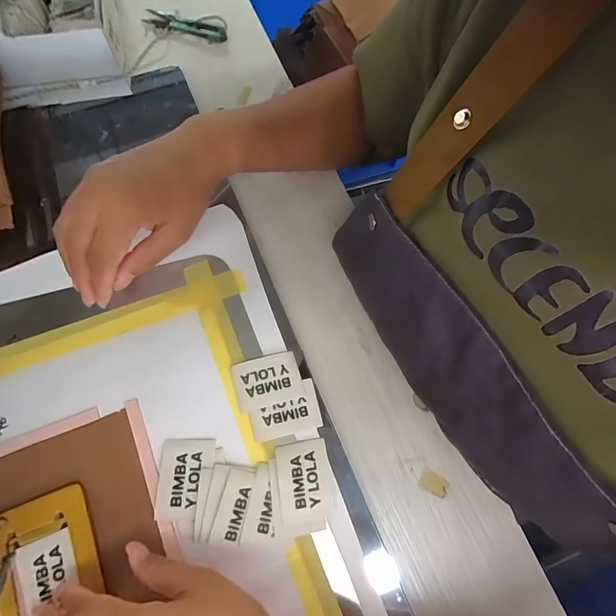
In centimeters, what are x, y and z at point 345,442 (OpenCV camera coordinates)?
(3.3, 11.8, 32.8)

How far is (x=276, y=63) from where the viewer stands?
437 mm

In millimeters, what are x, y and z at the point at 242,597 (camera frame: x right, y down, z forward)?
(-42, 187, 241)

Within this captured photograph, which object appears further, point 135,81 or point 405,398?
point 135,81

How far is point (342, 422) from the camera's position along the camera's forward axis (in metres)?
0.33

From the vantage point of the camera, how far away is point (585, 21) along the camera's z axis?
16.3cm

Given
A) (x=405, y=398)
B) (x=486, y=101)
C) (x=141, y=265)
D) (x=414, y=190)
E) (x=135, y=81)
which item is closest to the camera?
(x=486, y=101)

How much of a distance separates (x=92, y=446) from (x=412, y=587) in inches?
11.09

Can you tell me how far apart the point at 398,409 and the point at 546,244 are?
0.20 m

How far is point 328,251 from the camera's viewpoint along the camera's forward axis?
1.246 feet

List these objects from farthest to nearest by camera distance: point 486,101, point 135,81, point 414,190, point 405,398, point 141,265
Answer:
point 135,81, point 405,398, point 141,265, point 414,190, point 486,101

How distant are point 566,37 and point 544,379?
16.5 cm

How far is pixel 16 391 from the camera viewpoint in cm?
30.8

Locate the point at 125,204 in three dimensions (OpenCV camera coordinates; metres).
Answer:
(-0.126, -0.071, 0.256)

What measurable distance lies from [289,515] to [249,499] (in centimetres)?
3.2

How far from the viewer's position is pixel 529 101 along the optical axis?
0.603 feet

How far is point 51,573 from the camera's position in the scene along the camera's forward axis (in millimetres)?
271

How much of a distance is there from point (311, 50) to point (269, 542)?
67.9 cm

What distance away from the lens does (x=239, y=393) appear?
313mm

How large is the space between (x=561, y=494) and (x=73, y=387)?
1.159 ft

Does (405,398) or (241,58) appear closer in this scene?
(405,398)

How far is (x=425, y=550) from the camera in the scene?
0.31m

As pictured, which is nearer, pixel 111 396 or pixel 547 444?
pixel 547 444
